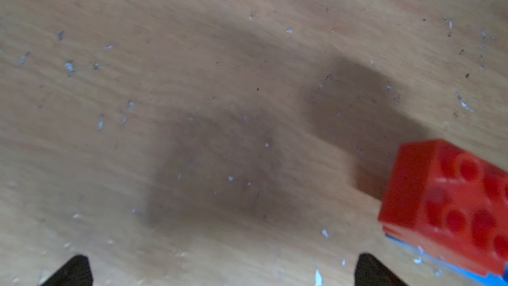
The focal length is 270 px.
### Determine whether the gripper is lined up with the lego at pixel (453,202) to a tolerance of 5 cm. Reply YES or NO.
NO

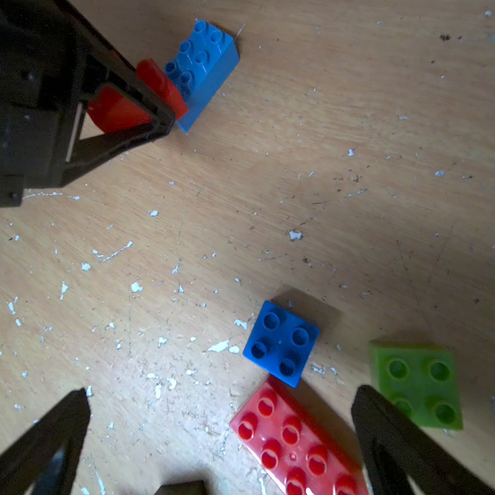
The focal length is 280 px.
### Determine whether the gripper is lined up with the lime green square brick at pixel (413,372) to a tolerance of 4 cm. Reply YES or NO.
NO

